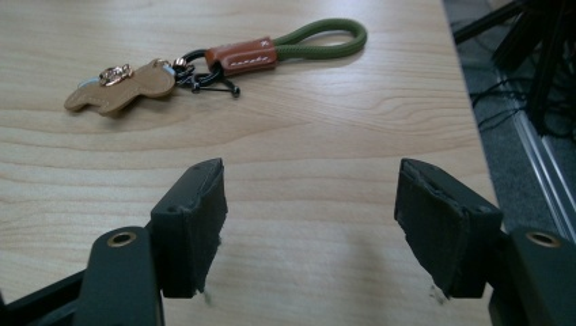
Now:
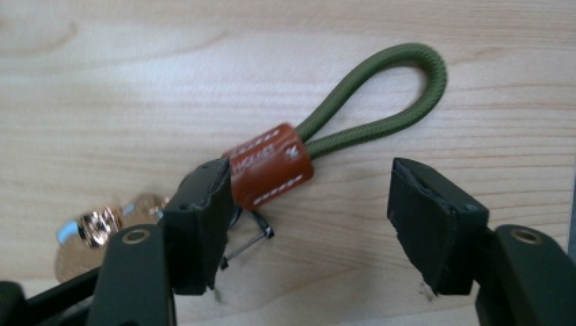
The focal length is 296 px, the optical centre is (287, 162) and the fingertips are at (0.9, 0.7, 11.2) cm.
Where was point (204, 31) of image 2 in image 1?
[225, 10]
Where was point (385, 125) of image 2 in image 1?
[330, 50]
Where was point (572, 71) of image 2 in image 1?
[445, 41]
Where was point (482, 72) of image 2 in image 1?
[389, 37]
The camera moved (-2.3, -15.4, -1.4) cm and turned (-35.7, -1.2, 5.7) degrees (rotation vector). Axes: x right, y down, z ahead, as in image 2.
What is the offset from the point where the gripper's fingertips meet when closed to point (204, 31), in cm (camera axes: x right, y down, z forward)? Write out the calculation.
Same point in image 1: (225, 10)
Lens distortion: small
With the camera's turn undone = (225, 10) rotated by (35.7, 1.2, -5.7) degrees = (135, -392)
Parallax in y = -392 - 31 = -423 px
Pixels from centre = -392 - 162 = -554 px
Depth = (focal length * move down - pixels from centre * move ahead) / parallax = (296 * (-15.4) - (-554) * (-1.4)) / (-423) = (-4558.4 - 775.6) / (-423) = -5334 / (-423) = 12.6 cm
Right of the camera = (x - centre x) * depth / focal length = (204 - 287) * 12.6 / 296 = -3.5 cm
Down from the camera = (y - centre y) * depth / focal length = (31 - 162) * 12.6 / 296 = -5.6 cm
From the fingertips = (right, down, depth) - fingertips = (-3.5, -5.6, 12.6) - (0.9, 0.7, 11.2) = (-4.4, -6.3, 1.4) cm
Is that point where the fingertips would close? no
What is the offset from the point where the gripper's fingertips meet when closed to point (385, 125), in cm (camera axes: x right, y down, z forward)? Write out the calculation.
Same point in image 1: (330, 50)
Lens distortion: small
With the camera's turn undone = (330, 50) rotated by (35.7, 1.2, -5.7) degrees = (336, -294)
Parallax in y = -294 - 125 = -419 px
Pixels from centre = -294 - 162 = -456 px
Depth = (focal length * move down - pixels from centre * move ahead) / parallax = (296 * (-15.4) - (-456) * (-1.4)) / (-419) = (-4558.4 - 638.4) / (-419) = -5196.8 / (-419) = 12.4 cm
Right of the camera = (x - centre x) * depth / focal length = (385 - 287) * 12.4 / 296 = 4.1 cm
Down from the camera = (y - centre y) * depth / focal length = (125 - 162) * 12.4 / 296 = -1.6 cm
From the fingertips = (right, down, depth) - fingertips = (4.1, -1.6, 12.4) - (0.9, 0.7, 11.2) = (3.2, -2.3, 1.2) cm
Is that point where the fingertips would close? no
